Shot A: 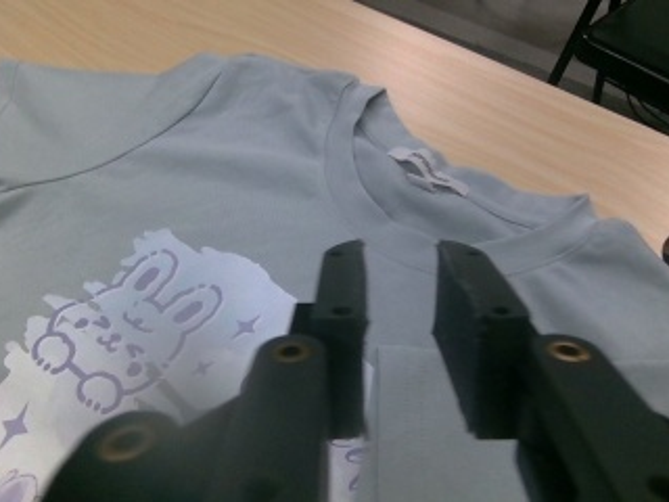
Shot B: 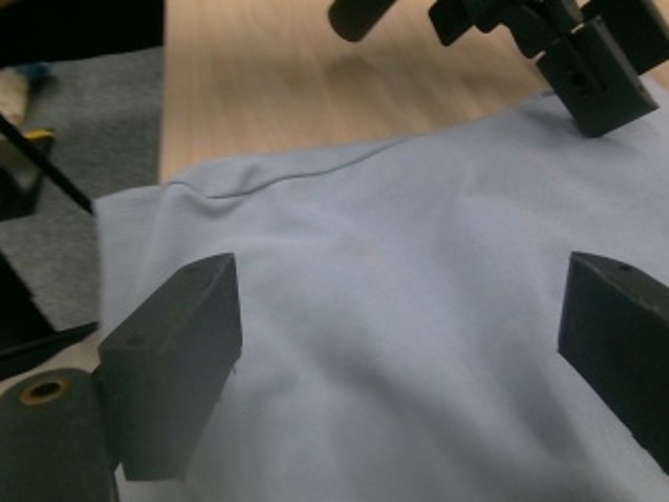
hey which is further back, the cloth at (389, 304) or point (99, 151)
point (99, 151)
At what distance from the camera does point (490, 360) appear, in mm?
139
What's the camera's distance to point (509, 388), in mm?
133
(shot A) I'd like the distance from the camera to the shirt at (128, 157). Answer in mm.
276
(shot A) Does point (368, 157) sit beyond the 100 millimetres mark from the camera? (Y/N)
Y
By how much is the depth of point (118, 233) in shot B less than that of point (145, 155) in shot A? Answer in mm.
90
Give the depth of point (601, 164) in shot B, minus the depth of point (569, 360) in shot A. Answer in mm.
114
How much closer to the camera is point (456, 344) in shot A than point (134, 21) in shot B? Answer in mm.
1183
